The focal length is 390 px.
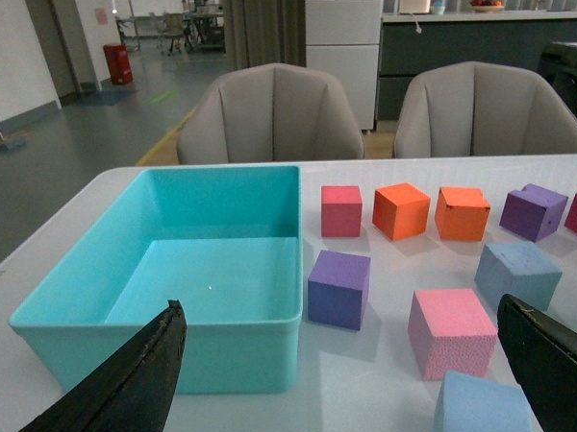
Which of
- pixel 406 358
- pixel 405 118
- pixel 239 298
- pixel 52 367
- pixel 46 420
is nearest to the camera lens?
pixel 46 420

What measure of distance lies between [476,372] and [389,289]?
14.6cm

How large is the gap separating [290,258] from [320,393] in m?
0.211

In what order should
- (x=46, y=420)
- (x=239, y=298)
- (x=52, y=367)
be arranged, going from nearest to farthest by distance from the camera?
(x=46, y=420) → (x=52, y=367) → (x=239, y=298)

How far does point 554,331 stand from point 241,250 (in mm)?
496

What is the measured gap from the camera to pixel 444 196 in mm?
557

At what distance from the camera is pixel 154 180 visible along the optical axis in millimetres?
578

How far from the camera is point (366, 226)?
61.1cm

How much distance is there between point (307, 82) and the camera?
102.8 cm

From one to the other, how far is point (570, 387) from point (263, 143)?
103.3cm

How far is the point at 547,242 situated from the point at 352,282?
35.5 cm

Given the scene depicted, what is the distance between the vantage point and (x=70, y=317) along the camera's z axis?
1.250ft

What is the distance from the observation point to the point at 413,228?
0.570m

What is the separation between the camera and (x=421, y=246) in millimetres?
558

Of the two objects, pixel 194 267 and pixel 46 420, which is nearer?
pixel 46 420

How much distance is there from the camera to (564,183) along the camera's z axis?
72.1cm

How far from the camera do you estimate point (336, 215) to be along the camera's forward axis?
563 millimetres

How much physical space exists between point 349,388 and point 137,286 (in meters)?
0.295

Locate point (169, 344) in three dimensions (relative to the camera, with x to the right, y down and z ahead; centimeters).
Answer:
(-2.8, 3.0, 8.9)

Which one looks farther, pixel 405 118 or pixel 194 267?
pixel 405 118

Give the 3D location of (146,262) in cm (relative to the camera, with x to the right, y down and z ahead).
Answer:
(-19.9, 6.6, 54.2)

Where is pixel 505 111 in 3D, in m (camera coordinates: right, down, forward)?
(0.562, -0.270, 0.977)

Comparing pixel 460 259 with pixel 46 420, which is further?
pixel 460 259
